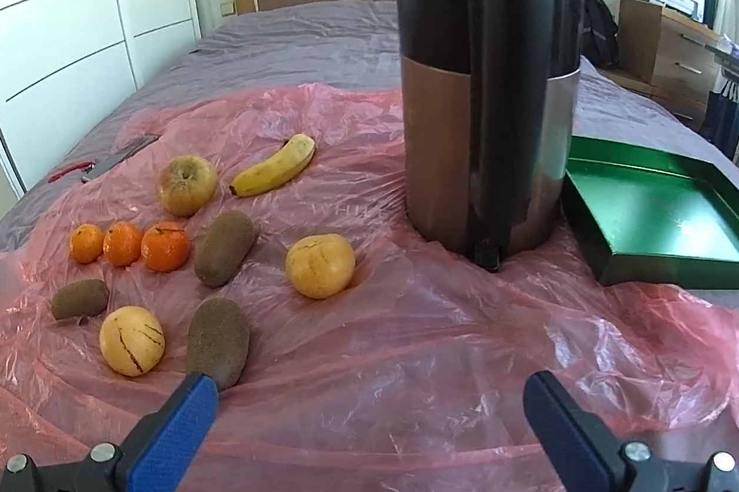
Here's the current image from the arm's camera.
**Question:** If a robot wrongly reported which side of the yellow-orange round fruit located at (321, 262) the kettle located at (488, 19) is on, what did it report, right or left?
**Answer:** left

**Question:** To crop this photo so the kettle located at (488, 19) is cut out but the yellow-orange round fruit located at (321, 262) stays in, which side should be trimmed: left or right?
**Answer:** right

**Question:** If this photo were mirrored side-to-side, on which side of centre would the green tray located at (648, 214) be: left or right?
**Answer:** left

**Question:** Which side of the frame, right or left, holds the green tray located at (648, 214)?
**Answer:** right

